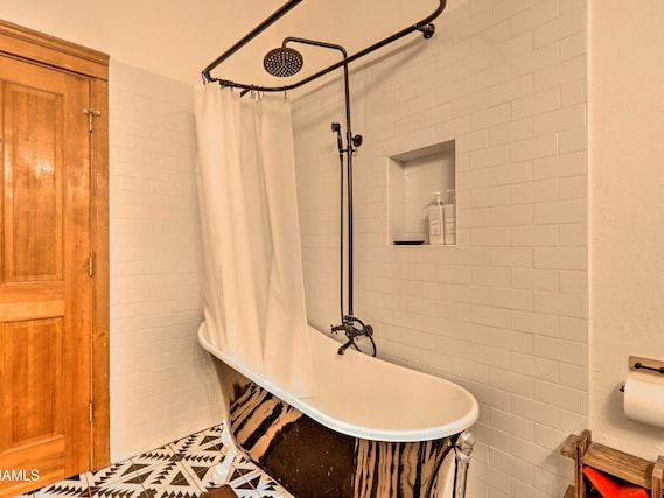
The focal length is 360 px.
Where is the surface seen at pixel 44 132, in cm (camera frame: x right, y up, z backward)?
(-147, 60, -179)

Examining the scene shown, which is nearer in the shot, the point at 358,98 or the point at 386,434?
the point at 386,434

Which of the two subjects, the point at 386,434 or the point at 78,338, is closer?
the point at 386,434

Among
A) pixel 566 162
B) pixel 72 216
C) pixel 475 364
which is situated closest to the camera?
pixel 566 162

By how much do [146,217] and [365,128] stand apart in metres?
1.38

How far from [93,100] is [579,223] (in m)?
2.36

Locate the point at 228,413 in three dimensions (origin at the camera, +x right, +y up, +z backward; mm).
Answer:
(-512, -808, -1754)

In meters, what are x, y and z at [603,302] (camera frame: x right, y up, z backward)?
(0.92, -0.18, -1.26)

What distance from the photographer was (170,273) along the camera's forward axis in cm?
223

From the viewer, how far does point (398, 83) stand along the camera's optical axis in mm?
1831

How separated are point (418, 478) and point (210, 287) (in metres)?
1.27

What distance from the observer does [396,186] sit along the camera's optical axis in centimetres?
195

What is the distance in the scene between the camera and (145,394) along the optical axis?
2120 millimetres

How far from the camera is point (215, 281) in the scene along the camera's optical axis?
1.81 metres

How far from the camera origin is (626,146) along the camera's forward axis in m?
1.21

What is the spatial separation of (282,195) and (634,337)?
150 cm

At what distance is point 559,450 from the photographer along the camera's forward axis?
4.32 feet

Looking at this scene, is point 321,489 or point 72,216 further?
point 72,216

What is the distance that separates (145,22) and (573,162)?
92.3 inches

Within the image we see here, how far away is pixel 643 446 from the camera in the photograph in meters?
1.18

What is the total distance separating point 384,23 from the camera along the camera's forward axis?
6.31 ft

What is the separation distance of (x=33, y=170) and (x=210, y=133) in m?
0.91

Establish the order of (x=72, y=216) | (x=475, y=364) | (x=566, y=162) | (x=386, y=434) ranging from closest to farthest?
(x=386, y=434) → (x=566, y=162) → (x=475, y=364) → (x=72, y=216)
